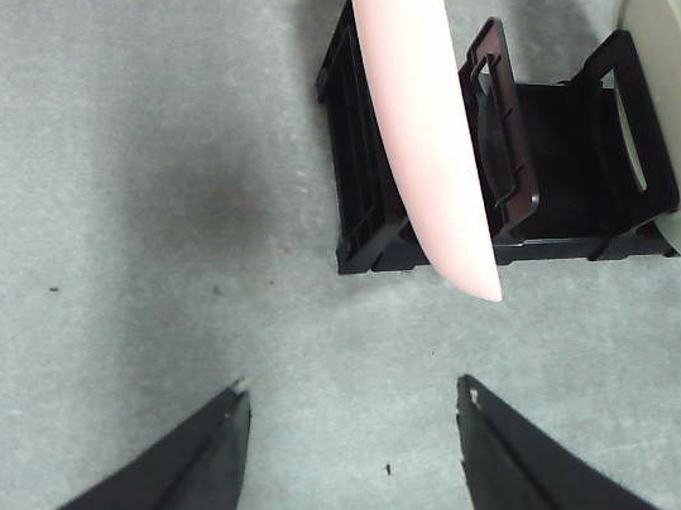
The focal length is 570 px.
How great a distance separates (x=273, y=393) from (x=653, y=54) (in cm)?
25.4

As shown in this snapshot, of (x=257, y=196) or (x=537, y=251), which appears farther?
(x=537, y=251)

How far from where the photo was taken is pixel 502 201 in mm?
295

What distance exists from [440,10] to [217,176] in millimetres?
173

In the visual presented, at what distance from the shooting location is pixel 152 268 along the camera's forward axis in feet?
0.95

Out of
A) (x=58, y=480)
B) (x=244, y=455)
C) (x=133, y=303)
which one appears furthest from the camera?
(x=133, y=303)

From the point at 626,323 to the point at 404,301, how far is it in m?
0.14

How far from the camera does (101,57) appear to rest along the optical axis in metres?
0.32

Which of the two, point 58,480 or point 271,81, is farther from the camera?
point 271,81

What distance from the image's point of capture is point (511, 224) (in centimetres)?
28.5

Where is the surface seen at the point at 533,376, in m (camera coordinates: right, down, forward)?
(0.109, 0.069, 0.322)

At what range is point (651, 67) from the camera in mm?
290

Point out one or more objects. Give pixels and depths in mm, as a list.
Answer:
- pink plate [428,120]: 173 mm

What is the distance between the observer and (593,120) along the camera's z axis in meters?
0.35

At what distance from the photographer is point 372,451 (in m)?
0.29

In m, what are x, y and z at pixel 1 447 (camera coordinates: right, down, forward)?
(-0.145, 0.083, 0.250)

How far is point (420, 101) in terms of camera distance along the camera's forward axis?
0.563 ft
